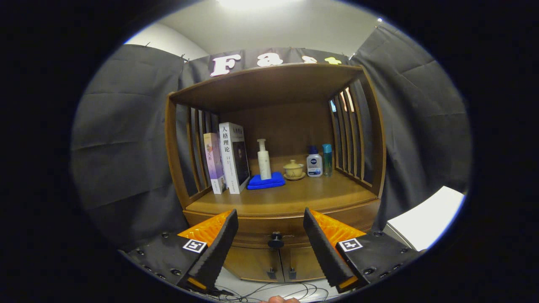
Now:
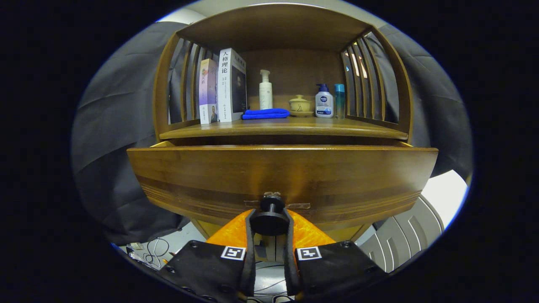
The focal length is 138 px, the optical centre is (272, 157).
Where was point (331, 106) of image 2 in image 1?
[320, 167]
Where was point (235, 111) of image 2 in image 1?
[240, 182]
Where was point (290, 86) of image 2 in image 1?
[284, 144]
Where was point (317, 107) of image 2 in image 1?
[309, 169]
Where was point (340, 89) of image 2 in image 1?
[327, 150]
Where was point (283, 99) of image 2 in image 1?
[279, 160]
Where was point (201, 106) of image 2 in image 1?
[212, 179]
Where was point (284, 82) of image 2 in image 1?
[278, 141]
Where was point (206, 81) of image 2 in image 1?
[212, 157]
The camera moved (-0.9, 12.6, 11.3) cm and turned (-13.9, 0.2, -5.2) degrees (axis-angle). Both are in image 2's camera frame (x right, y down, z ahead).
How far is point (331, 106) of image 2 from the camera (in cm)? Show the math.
In image 1: (320, 167)
Lens distortion: too large to triangulate
Depth ~ 40.3 cm
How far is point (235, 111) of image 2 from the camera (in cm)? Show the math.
In image 1: (240, 182)
Lens distortion: too large to triangulate
Depth ~ 36.0 cm
